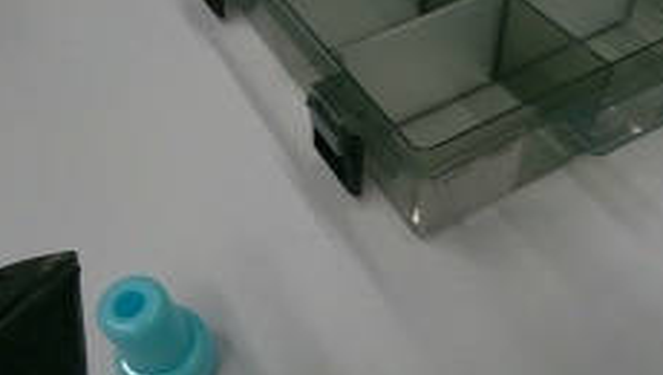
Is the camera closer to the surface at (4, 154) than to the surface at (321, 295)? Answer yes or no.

No

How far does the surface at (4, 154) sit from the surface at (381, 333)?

About 16.4 centimetres

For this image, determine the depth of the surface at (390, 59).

About 20.4 centimetres

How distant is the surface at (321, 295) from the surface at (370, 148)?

About 4.7 centimetres

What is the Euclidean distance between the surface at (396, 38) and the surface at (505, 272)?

About 8.0 centimetres

